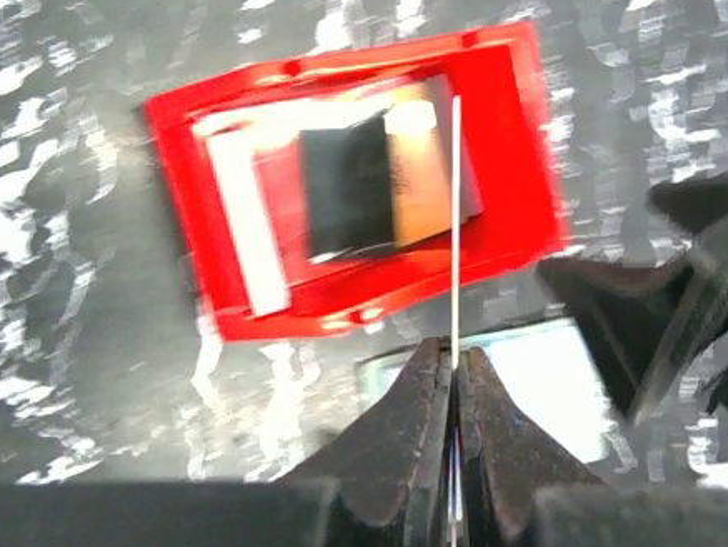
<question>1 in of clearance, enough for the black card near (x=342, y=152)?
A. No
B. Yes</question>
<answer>A</answer>
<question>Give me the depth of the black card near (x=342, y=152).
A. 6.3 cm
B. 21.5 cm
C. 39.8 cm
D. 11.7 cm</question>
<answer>C</answer>
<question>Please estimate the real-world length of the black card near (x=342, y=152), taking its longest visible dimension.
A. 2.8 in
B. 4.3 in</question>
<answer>A</answer>
